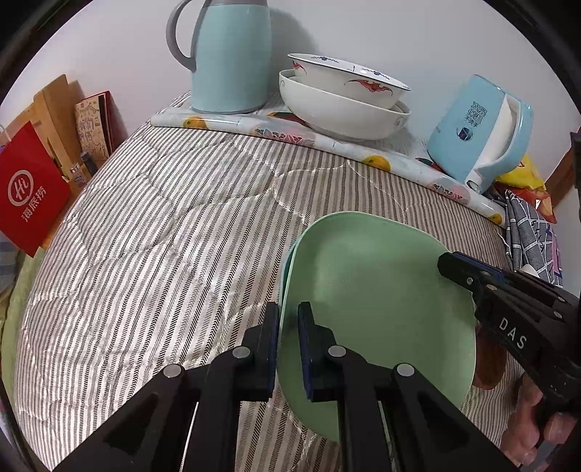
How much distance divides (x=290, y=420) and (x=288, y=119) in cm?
34.9

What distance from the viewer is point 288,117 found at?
11.45 inches

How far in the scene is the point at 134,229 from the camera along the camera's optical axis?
177mm

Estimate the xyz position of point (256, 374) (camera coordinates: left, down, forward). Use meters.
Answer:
(0.011, 0.043, 0.071)

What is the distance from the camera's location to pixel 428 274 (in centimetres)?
15.5

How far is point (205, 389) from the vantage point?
0.057 m

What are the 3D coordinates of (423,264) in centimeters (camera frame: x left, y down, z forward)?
(-11.0, 0.9, 15.6)

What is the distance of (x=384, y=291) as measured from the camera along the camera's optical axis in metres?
0.156

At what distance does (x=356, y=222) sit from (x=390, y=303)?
0.219ft

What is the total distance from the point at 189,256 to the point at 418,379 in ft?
0.576

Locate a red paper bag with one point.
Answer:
[29, 189]

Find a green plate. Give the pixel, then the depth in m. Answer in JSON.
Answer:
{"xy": [378, 309], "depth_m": 0.150}

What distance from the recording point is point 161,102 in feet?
1.251

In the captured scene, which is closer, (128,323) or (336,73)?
(128,323)

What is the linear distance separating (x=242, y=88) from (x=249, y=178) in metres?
0.166

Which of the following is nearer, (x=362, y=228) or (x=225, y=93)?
(x=362, y=228)

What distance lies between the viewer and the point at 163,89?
0.351 metres

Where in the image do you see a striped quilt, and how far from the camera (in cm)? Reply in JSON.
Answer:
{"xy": [163, 236], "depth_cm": 17.9}

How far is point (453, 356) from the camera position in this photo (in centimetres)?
12.3

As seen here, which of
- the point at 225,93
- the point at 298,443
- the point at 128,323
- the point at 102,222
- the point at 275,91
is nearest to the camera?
the point at 298,443
